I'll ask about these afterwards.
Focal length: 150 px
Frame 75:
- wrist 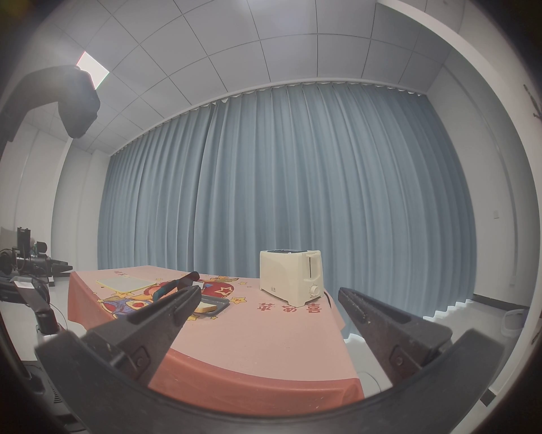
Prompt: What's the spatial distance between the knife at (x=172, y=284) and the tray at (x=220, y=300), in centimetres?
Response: 17.1 cm

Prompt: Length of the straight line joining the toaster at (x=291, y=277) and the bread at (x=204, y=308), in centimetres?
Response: 25.4 cm

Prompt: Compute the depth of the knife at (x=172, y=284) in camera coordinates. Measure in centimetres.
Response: 40.0 cm

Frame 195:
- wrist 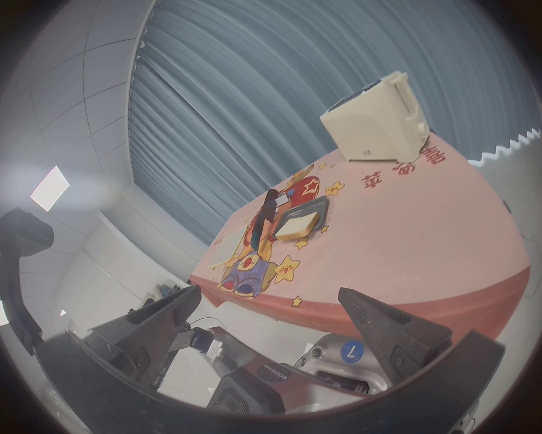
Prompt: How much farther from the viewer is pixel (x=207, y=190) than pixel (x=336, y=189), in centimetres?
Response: 157.2 cm

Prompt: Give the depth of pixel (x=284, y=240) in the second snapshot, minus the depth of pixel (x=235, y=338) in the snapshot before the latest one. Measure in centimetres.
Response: 12.9 cm

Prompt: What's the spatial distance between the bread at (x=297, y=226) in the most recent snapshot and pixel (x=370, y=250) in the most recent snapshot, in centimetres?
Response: 16.3 cm

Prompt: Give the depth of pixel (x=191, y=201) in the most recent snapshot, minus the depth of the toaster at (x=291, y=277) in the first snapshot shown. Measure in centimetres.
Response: 187.4 cm

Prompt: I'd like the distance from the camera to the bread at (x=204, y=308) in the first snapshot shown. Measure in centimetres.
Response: 31.7 cm

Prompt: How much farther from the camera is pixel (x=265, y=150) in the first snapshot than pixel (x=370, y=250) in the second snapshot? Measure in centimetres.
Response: 122.1 cm

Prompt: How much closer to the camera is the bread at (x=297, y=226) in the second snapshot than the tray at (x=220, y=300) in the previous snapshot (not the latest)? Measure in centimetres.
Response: 9.6 cm

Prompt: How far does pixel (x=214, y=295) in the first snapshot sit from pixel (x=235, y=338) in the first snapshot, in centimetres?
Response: 26.2 cm

